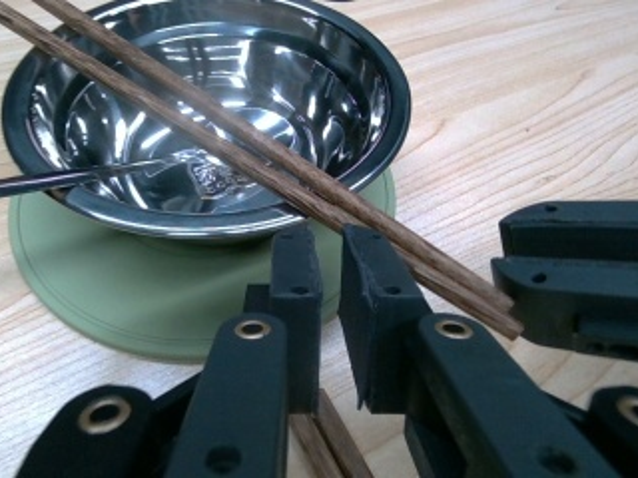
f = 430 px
1. What is the distance between the camera and the point at (180,122)?
11.4 centimetres
2. Range to the point at (218,120)?
11.1 centimetres
3. Find the depth of the point at (533,295).
8.9 centimetres
4. Say which is more distant from the camera: the point at (248,218) or the point at (627,26).
the point at (627,26)
5. Can you tell how far the point at (198,44) is from the camera?
18.7 centimetres
